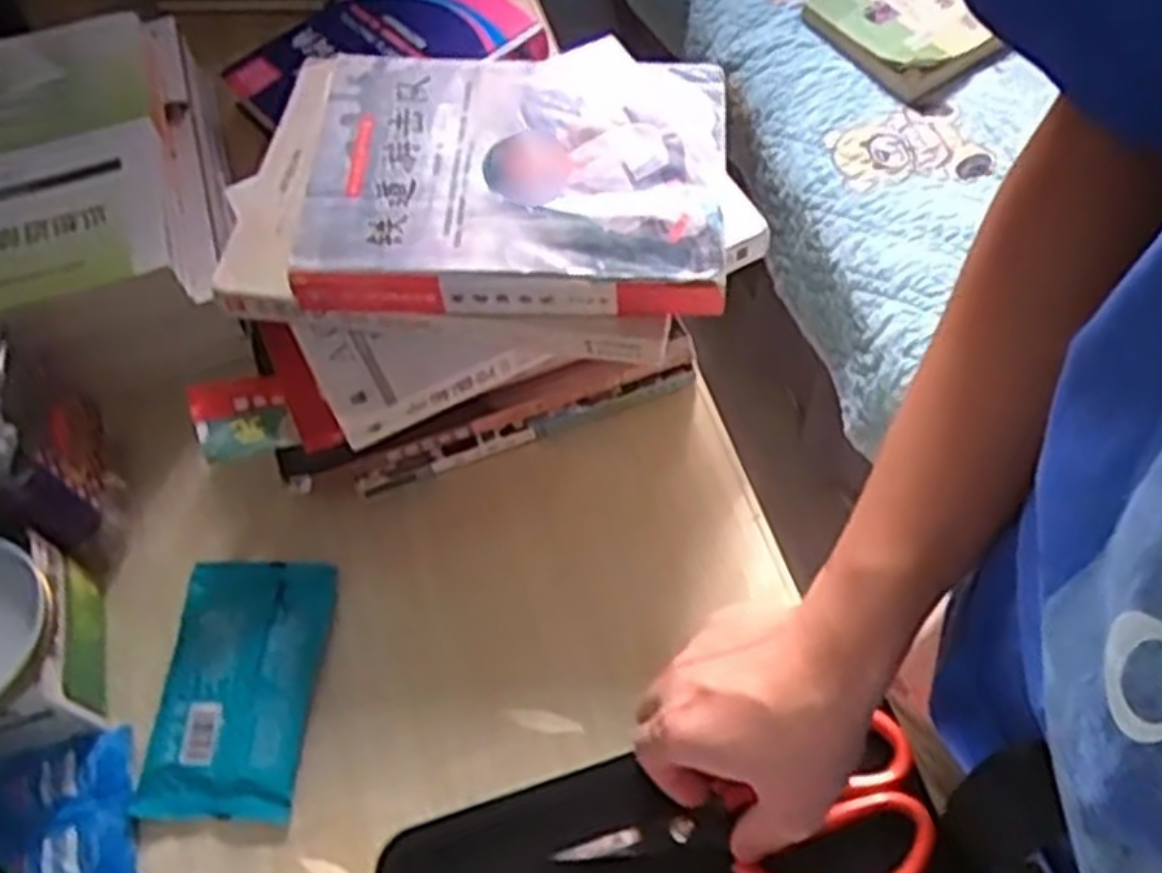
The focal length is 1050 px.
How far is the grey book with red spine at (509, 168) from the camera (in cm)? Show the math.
Endpoints: (304, 184), (724, 182)
Physical size ≈ 21.6 cm
Size in pixels = sqrt((724 - 304)^2 + (184 - 182)^2) = 420 px
Distance = focal length * physical size / size in pixels = 1050 * 21.6 / 420 = 54.0 cm
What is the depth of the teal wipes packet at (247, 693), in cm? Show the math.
Endpoints: (267, 562), (209, 821)
Physical size ≈ 13.9 cm
Size in pixels = sqrt((267 - 209)^2 + (821 - 562)^2) = 265 px
Distance = focal length * physical size / size in pixels = 1050 * 13.9 / 265 = 55.1 cm
